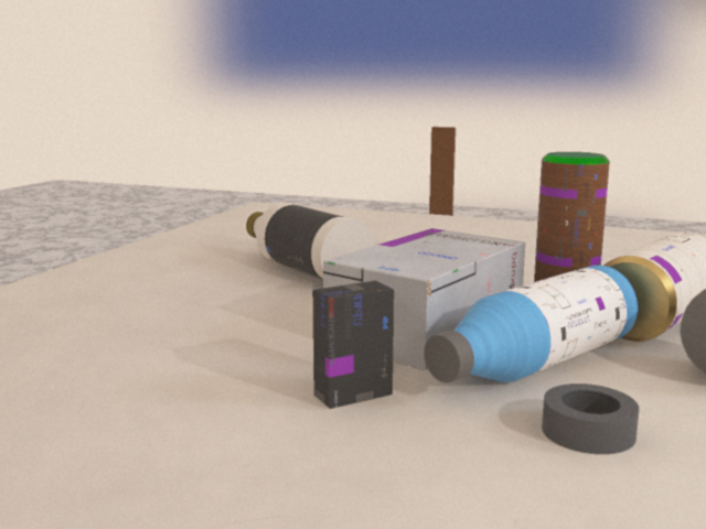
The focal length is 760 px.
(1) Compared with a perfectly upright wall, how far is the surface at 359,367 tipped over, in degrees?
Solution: 0 deg
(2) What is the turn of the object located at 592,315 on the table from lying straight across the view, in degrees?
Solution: 40 deg
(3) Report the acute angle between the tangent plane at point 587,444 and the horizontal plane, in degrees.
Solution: 90 deg
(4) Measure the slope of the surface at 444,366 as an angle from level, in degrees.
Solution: 90 deg
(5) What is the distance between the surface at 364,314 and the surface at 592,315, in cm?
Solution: 16.7 centimeters
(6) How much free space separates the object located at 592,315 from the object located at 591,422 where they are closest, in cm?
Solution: 3.1 centimeters
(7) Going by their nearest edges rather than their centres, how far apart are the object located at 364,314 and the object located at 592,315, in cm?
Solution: 1.9 centimeters
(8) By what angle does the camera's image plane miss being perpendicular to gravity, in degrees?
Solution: 75 deg
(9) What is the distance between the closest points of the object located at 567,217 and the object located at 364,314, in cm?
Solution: 19.4 centimeters
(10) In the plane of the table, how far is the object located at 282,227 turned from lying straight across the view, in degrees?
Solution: 52 deg
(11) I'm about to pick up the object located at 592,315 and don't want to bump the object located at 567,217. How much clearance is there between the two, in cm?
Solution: 1.7 centimeters
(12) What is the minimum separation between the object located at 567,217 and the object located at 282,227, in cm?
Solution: 16.3 centimeters
